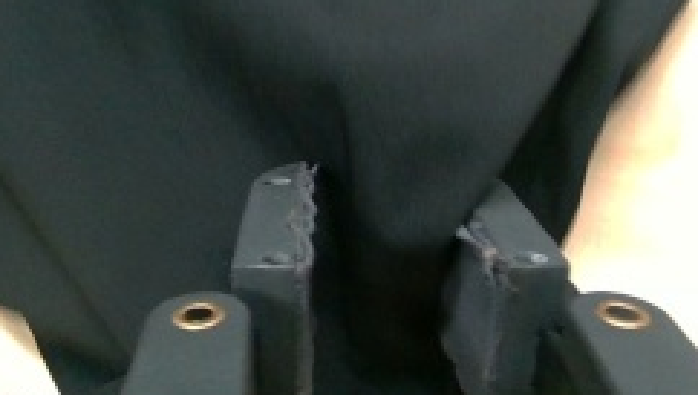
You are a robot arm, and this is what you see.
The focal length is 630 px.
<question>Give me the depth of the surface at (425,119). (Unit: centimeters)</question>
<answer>It's 10 centimeters away.</answer>
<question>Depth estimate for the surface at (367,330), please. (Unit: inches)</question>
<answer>It's about 4 inches away.</answer>
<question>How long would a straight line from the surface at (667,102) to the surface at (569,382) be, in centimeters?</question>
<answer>Around 13 centimeters.</answer>
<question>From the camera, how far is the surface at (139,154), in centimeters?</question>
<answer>Around 15 centimeters.</answer>
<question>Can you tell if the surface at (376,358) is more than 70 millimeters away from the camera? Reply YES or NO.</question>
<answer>YES</answer>
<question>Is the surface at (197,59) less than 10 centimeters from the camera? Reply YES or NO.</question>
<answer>NO</answer>
